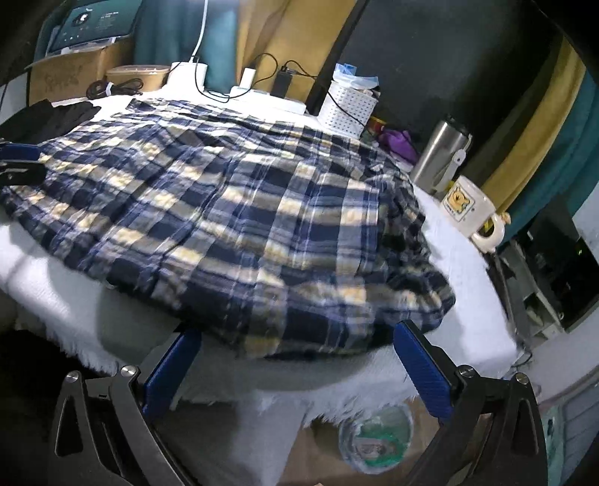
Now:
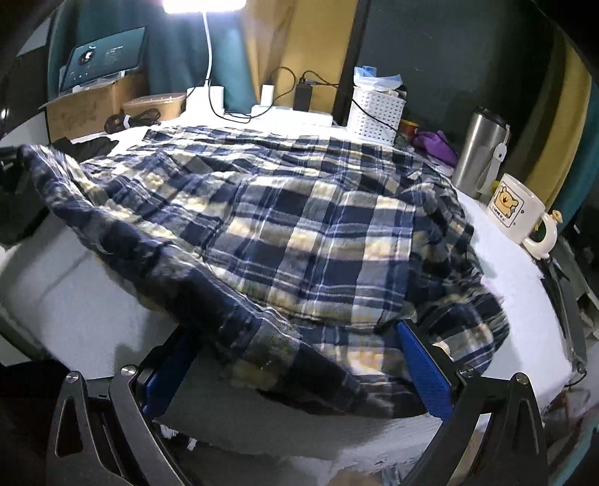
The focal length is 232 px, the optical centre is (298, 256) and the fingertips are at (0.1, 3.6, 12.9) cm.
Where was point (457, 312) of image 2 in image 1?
[413, 279]
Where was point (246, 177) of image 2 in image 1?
[235, 153]
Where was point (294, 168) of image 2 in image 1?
[272, 149]
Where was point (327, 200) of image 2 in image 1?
[308, 179]
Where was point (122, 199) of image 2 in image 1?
[122, 166]
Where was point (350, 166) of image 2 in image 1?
[321, 154]
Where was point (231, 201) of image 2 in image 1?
[225, 173]
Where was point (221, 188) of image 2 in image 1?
[213, 161]
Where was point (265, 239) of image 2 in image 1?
[258, 204]
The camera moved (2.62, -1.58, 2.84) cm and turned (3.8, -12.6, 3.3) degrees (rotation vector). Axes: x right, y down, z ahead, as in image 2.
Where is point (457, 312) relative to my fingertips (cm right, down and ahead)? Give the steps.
Match in image 1: (413, 279)
Lens distortion: too large to triangulate
Estimated depth ≈ 11.5 cm
Right of the camera ≈ 9.8 cm
Down from the camera ≈ 3.5 cm
Offset = (right, down, depth) - fingertips = (9.8, 3.5, 11.5) - (0.1, 3.6, 12.9) = (9.7, -0.1, -1.4) cm
Between the fingers? no
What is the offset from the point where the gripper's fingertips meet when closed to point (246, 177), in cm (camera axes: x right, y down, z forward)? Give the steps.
Match in image 1: (235, 153)
Lens distortion: too large to triangulate
Estimated depth ≈ 18.8 cm
Right of the camera ≈ -4.5 cm
Down from the camera ≈ -6.9 cm
Offset = (right, down, depth) - fingertips = (-4.5, -6.9, 18.8) - (0.1, 3.6, 12.9) = (-4.6, -10.5, 5.9) cm
Between the fingers? no
